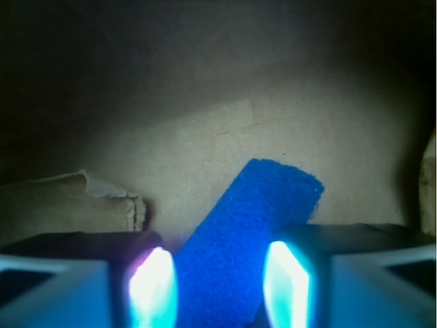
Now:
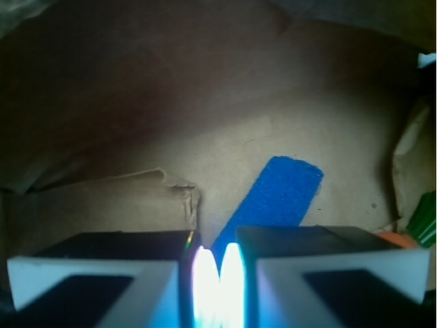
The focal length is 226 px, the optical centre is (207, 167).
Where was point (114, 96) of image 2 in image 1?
[26, 71]
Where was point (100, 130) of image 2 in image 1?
[22, 118]
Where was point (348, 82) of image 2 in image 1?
[359, 55]
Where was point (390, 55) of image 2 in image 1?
[415, 21]
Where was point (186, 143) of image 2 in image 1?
[138, 136]
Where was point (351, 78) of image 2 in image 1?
[364, 50]
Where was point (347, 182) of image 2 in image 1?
[355, 193]
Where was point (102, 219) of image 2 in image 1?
[30, 233]
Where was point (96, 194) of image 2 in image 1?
[23, 201]
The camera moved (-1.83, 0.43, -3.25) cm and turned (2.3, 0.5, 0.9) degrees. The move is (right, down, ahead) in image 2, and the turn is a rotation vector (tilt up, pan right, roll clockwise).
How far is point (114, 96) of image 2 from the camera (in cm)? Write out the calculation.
Match in image 1: (26, 71)
Lens distortion: too large to triangulate
Depth by eye ≈ 10.2 cm
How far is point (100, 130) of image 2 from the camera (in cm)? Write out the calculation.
Match in image 1: (22, 118)
Lens distortion: too large to triangulate
Depth by eye ≈ 11.6 cm
